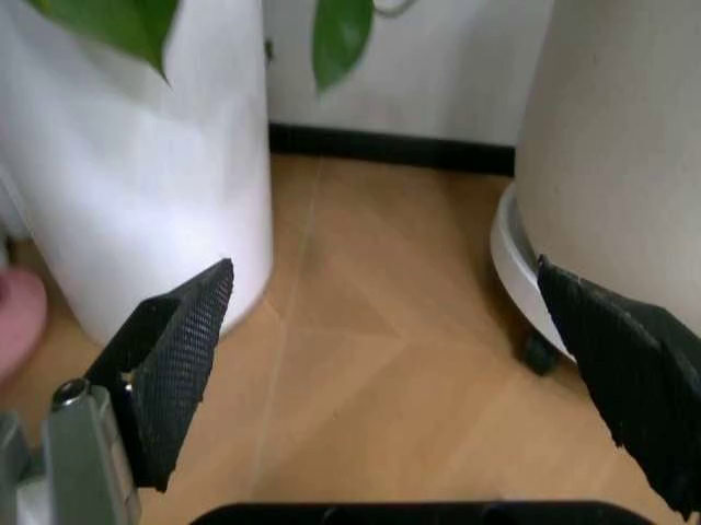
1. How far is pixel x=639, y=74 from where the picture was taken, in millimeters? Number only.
370
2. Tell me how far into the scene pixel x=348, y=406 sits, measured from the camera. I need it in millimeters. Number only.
513
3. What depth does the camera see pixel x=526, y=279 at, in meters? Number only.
0.549
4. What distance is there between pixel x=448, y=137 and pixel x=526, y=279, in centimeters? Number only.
42.0
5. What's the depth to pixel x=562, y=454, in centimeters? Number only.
49.0
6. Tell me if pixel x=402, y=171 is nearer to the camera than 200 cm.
yes
